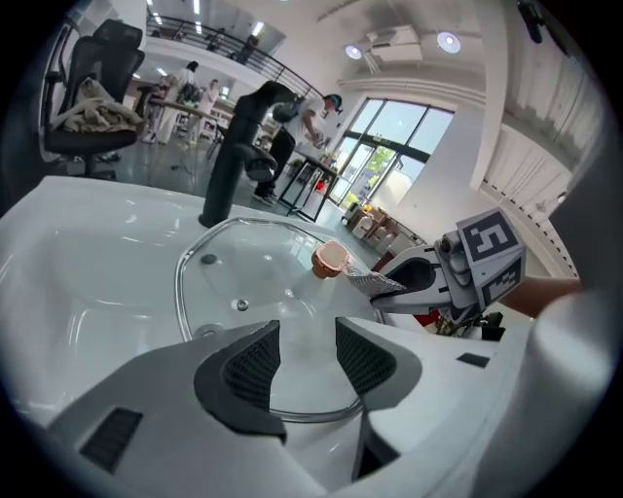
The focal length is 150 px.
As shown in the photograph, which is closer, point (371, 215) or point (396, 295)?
point (396, 295)

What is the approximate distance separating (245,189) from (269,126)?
142.59 inches

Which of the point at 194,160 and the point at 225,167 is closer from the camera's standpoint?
the point at 225,167

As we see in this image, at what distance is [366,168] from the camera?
4.135 m

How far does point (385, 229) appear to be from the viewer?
301.0 centimetres

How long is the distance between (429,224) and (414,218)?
1.217 ft

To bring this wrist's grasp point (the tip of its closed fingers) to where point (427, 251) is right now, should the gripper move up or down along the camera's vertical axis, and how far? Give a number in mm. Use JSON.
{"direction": "up", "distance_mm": 44}

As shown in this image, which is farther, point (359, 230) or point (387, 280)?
point (359, 230)

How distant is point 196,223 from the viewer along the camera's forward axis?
0.605ft

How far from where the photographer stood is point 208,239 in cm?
16.7

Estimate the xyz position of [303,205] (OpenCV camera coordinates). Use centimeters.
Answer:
(-6.9, -62.7, 230.5)

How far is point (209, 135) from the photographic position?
3.258 metres

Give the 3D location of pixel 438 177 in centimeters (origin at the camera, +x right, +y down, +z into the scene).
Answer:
(294.3, -151.6, 247.6)

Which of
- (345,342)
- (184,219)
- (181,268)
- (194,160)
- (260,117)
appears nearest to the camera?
(345,342)

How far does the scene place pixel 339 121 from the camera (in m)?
4.477

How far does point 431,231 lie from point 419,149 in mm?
2361

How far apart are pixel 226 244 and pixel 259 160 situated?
12.6 centimetres

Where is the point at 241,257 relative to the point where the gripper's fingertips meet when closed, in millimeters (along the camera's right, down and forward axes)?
(-97, -36, 79)

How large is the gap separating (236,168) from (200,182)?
1687 mm

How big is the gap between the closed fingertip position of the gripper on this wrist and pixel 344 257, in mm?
90

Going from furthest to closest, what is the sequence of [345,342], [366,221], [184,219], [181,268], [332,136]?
1. [332,136]
2. [366,221]
3. [184,219]
4. [181,268]
5. [345,342]

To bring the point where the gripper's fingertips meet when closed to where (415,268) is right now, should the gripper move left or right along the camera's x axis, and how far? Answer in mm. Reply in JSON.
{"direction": "right", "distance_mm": 150}

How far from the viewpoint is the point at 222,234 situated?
0.627ft

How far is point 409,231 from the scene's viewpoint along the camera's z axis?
2.753 meters

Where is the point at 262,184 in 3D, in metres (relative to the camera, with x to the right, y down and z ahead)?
(-0.558, -0.750, 1.701)

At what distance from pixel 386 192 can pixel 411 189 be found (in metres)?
0.760

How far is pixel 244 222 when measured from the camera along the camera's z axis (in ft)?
0.781
